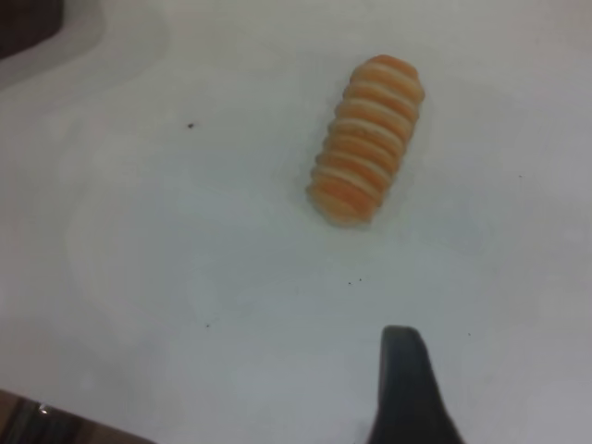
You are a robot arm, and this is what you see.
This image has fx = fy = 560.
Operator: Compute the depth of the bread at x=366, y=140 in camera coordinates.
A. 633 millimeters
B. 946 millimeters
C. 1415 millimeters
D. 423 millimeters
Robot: D.
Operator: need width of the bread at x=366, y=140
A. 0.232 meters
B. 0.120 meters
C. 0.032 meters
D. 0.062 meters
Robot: D.
